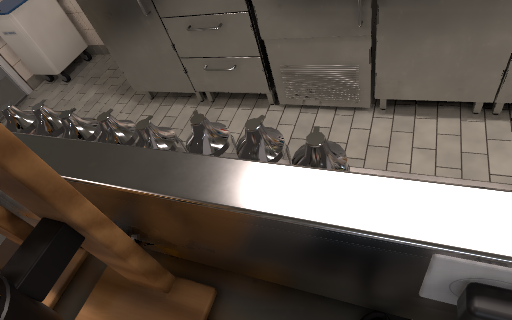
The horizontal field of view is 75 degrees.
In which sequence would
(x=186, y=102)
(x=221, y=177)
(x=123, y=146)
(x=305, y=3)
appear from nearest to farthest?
1. (x=221, y=177)
2. (x=123, y=146)
3. (x=305, y=3)
4. (x=186, y=102)

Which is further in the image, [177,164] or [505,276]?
[177,164]

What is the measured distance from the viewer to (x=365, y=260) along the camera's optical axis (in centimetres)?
26.6

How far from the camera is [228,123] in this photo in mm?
1999

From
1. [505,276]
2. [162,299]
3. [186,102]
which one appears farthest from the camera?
[186,102]

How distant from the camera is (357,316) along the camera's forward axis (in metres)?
0.356

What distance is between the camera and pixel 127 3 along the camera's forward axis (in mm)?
1698

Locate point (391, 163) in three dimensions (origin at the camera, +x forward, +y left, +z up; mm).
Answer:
(1538, -627, -16)

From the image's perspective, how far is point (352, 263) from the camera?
0.915ft

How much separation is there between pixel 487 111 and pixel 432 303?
1656 mm

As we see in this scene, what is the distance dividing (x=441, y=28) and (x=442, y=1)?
10.8 centimetres

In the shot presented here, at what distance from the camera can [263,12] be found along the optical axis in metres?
1.503

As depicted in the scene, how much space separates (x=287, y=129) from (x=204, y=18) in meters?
0.709

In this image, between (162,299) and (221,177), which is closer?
(221,177)

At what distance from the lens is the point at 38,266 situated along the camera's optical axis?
0.876 feet

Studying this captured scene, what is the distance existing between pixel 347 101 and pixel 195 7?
899 millimetres

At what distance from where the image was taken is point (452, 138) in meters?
1.544

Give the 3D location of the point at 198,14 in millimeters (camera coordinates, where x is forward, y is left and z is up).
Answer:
(1608, 278, 704)

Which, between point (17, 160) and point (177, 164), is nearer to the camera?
point (17, 160)

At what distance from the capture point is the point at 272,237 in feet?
0.957

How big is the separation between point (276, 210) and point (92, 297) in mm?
318

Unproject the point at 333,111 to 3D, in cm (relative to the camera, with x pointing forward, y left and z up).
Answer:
(184.7, -43.1, 27.0)

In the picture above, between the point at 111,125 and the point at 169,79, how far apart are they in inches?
65.96
